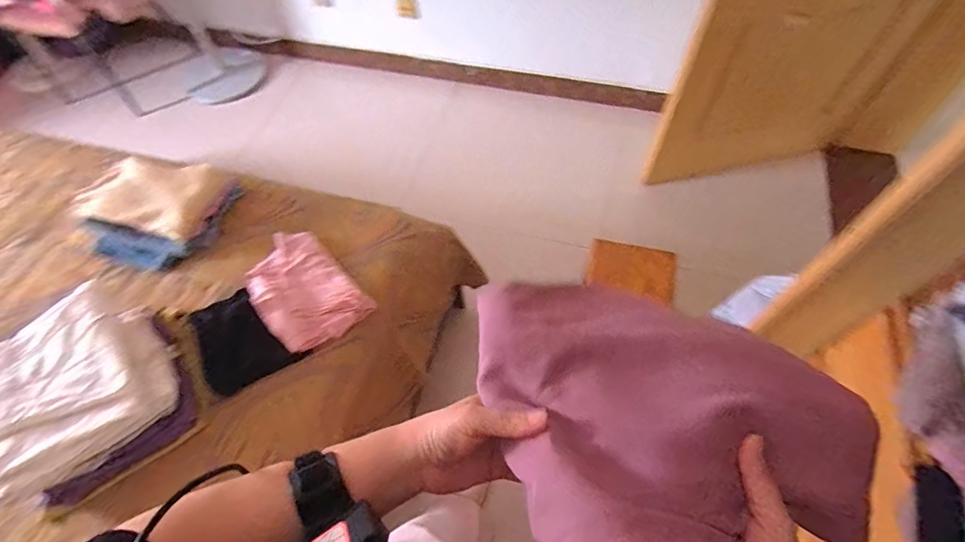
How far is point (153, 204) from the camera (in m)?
1.058
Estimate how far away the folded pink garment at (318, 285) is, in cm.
102.7
